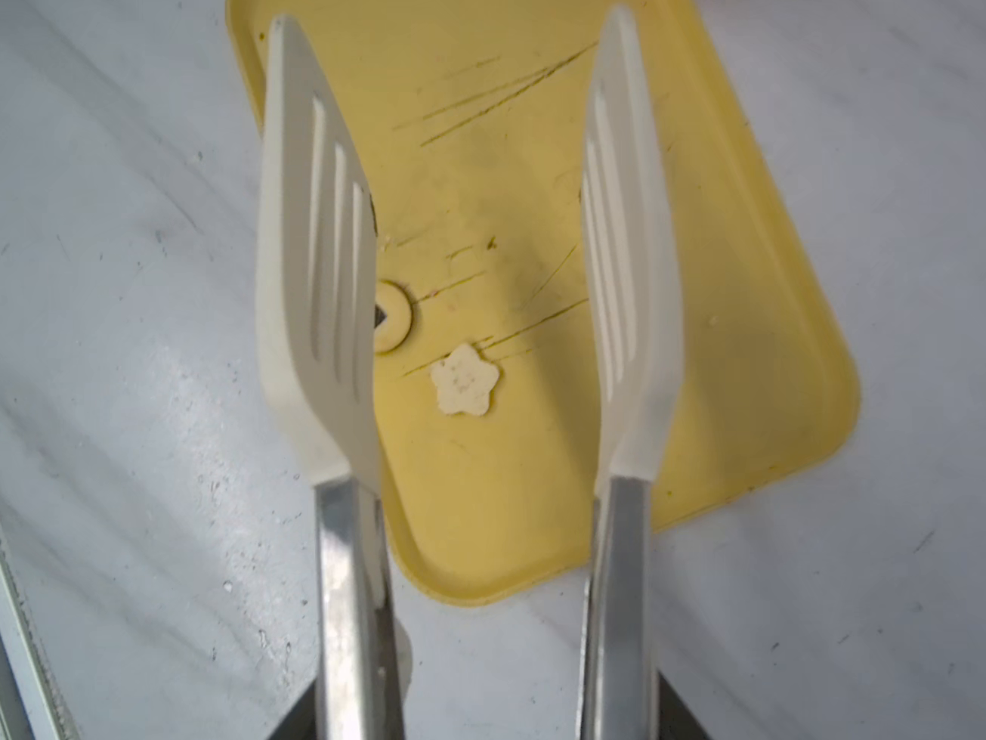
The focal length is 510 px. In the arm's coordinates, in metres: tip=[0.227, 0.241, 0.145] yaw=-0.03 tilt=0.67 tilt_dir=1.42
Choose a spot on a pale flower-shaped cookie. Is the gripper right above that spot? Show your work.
Pale flower-shaped cookie: at (465, 376)
Going straight down, the gripper lands at: (463, 589)
Error right in the image ~ -0.002 m
Error up in the image ~ 0.085 m
Image right, in the arm's axes = (cos(yaw), sin(yaw)) = (cos(-0.03), sin(-0.03)) = (1.000, -0.030)
Image up, in the arm's axes = (-sin(yaw), cos(yaw)) = (0.030, 1.000)
Move = error right * image right + error up * image up = -0.002 * (1.000, -0.030) + 0.085 * (0.030, 1.000) = (0.001, 0.085) m
Goal = tip + move = (0.227, 0.241) + (0.001, 0.085) = (0.228, 0.326) m
Length of the move = sqrt(0.001**2 + 0.085**2) = 0.085 m
Lined up (within 0.02 m)? 0.085 >= 0.02, so no
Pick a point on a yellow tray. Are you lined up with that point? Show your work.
Yellow tray: at (449, 36)
Going straight down, the gripper lands at: (463, 589)
Error right in the image ~ -0.011 m
Error up in the image ~ 0.250 m
Image right, in the arm's axes = (cos(yaw), sin(yaw)) = (cos(-0.03), sin(-0.03)) = (1.000, -0.030)
Image up, in the arm's axes = (-sin(yaw), cos(yaw)) = (0.030, 1.000)
Move = error right * image right + error up * image up = -0.011 * (1.000, -0.030) + 0.250 * (0.030, 1.000) = (-0.003, 0.250) m
Goal = tip + move = (0.227, 0.241) + (-0.003, 0.250) = (0.224, 0.491) m
Length of the move = sqrt((-0.003)**2 + 0.250**2) = 0.250 m
Lined up (within 0.02 m)? 0.250 >= 0.02, so no
